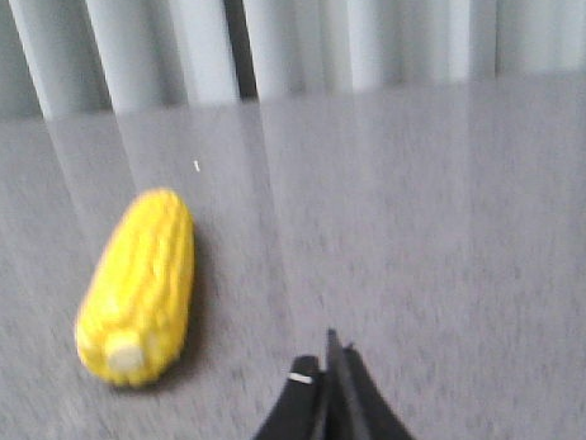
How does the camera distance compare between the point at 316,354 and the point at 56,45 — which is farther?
the point at 56,45

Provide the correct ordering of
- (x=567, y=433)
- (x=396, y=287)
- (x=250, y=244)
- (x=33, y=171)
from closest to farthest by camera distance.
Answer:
(x=567, y=433) → (x=396, y=287) → (x=250, y=244) → (x=33, y=171)

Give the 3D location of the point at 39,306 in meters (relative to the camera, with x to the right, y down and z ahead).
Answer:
(-0.151, 0.052, 0.382)

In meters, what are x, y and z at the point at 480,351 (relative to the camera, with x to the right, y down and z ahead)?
(0.089, 0.063, 0.295)

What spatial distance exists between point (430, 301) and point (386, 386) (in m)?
0.07

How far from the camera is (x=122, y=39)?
739 millimetres

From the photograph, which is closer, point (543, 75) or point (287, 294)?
point (287, 294)

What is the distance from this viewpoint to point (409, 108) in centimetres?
66.2

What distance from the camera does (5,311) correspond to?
1.251ft

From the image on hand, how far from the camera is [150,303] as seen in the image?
0.29m

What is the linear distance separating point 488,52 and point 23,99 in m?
0.57

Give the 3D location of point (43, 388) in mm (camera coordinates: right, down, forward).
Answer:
(-122, 83, 312)

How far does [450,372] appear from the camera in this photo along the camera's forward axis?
0.28 m

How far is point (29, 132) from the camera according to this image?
0.74 m

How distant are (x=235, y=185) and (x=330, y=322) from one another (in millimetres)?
219

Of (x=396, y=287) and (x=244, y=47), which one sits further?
(x=244, y=47)

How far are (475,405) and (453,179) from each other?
0.804ft

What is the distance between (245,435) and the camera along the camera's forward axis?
267mm

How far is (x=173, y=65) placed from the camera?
76.7 centimetres

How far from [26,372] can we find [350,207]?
237 millimetres

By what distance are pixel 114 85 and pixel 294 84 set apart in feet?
0.70

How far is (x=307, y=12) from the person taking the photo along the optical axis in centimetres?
72.5

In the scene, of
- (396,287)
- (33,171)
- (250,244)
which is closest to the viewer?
(396,287)
